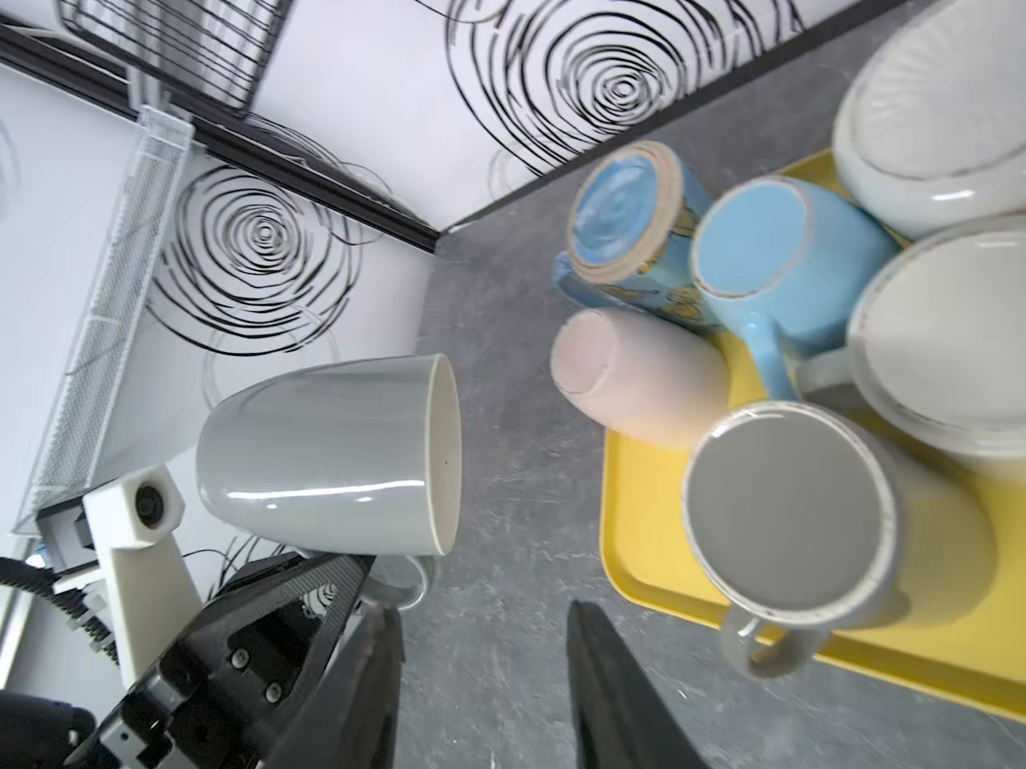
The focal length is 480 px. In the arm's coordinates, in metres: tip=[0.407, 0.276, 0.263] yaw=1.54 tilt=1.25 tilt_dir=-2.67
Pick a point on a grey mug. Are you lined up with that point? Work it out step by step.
Grey mug: pixel (325, 455)
Where the gripper would land, going straight down: (798, 630)
Offset right in the image ≈ -0.095 m
Offset up in the image ≈ 0.058 m
Image right, in the arm's axes = (cos(yaw), sin(yaw)) = (cos(1.54), sin(1.54)) = (0.031, 1.000)
Image up, in the arm's axes = (-sin(yaw), cos(yaw)) = (-1.000, 0.031)
Move = offset right · image right + offset up · image up = -0.095 · (0.031, 1.000) + 0.058 · (-1.000, 0.031) = (-0.061, -0.093) m
Target = tip + move = (0.407, 0.276) + (-0.061, -0.093) = (0.346, 0.183) m
Length of the move = √((-0.061)² + (-0.093)²) = 0.111 m
Lined up (within 0.02 m)? 0.111 ≥ 0.02, so no
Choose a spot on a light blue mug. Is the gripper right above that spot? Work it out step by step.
Light blue mug: pixel (782, 256)
Where the gripper would land, going straight down: (798, 630)
Offset right in the image ≈ 0.034 m (as if seen from straight overhead; perspective puts the point's pixel left of the landing spot)
Offset up in the image ≈ 0.132 m
Image right, in the arm's axes = (cos(yaw), sin(yaw)) = (cos(1.54), sin(1.54)) = (0.031, 1.000)
Image up, in the arm's axes = (-sin(yaw), cos(yaw)) = (-1.000, 0.031)
Move = offset right · image right + offset up · image up = 0.034 · (0.031, 1.000) + 0.132 · (-1.000, 0.031) = (-0.131, 0.038) m
Target = tip + move = (0.407, 0.276) + (-0.131, 0.038) = (0.276, 0.314) m
Length of the move = √((-0.131)² + 0.038²) = 0.136 m
Lined up (within 0.02 m)? 0.136 ≥ 0.02, so no
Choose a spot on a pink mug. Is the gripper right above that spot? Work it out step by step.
Pink mug: pixel (634, 373)
Where the gripper would land, going straight down: (798, 630)
Offset right in the image ≈ -0.062 m
Offset up in the image ≈ 0.125 m
Image right, in the arm's axes = (cos(yaw), sin(yaw)) = (cos(1.54), sin(1.54)) = (0.031, 1.000)
Image up, in the arm's axes = (-sin(yaw), cos(yaw)) = (-1.000, 0.031)
Move = offset right · image right + offset up · image up = -0.062 · (0.031, 1.000) + 0.125 · (-1.000, 0.031) = (-0.127, -0.058) m
Target = tip + move = (0.407, 0.276) + (-0.127, -0.058) = (0.280, 0.218) m
Length of the move = √((-0.127)² + (-0.058)²) = 0.140 m
Lined up (within 0.02 m)? 0.140 ≥ 0.02, so no
